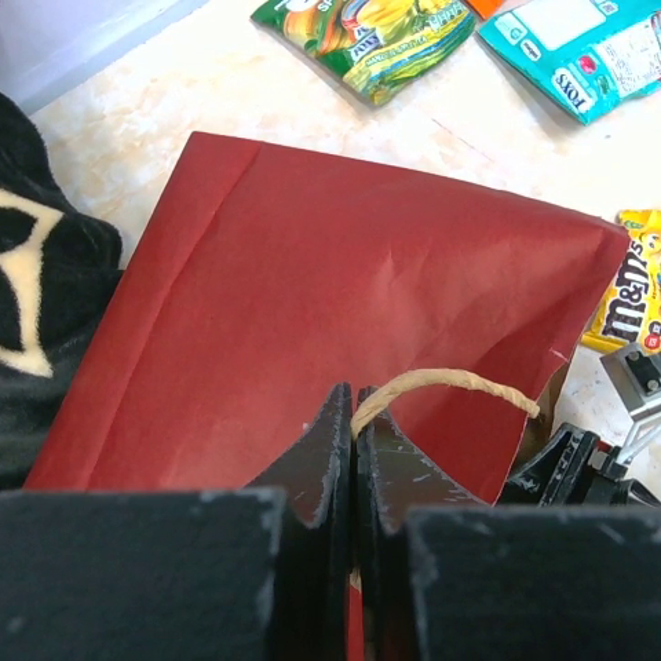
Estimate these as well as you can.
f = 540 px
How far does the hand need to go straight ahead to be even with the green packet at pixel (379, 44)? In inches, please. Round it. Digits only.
15
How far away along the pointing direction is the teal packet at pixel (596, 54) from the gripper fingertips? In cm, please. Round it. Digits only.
39
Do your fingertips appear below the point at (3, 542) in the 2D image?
no
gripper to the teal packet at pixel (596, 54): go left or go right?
right
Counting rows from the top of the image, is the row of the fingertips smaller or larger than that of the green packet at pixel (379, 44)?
larger
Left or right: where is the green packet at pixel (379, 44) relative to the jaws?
right
